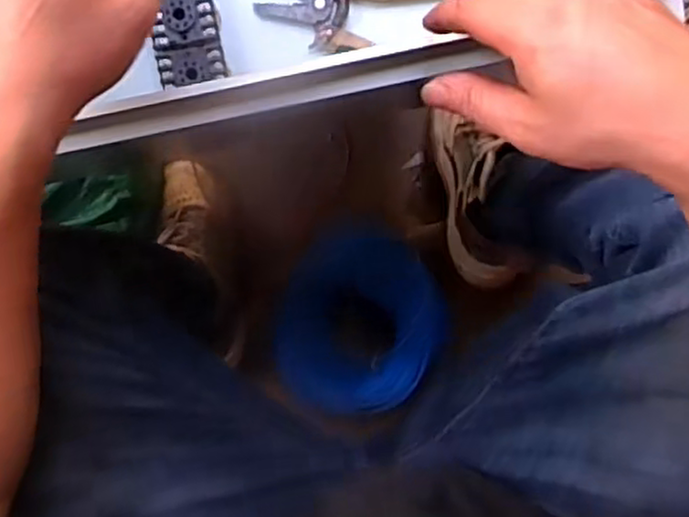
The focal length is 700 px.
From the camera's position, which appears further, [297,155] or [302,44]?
[297,155]

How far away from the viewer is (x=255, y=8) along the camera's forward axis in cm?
55.1

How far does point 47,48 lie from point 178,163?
0.60 metres

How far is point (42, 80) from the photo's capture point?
291 mm

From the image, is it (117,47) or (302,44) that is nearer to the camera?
(117,47)

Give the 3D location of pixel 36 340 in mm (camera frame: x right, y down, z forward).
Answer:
(-161, 43, 363)

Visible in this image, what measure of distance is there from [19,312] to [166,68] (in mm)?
255

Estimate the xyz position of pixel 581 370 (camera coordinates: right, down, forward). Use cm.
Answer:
(15.9, 7.5, 46.6)

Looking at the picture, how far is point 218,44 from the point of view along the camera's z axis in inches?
21.26

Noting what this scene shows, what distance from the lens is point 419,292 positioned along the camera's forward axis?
82.0 cm

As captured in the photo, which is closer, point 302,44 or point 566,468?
point 566,468

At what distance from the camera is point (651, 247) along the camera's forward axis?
423 mm

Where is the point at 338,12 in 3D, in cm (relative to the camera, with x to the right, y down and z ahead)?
(-0.5, -19.5, 55.2)

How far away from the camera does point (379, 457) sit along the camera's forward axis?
1.803 ft

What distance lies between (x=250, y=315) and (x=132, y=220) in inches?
7.37

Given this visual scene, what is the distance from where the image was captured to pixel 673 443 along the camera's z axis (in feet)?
1.40

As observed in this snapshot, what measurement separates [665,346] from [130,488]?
1.108ft

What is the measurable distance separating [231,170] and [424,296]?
30.1cm

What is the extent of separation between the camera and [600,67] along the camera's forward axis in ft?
0.93

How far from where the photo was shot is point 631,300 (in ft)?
1.38

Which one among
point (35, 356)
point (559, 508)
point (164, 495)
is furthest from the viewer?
point (559, 508)

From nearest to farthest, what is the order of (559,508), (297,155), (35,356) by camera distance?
(35,356)
(559,508)
(297,155)

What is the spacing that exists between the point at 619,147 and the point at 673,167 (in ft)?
0.07
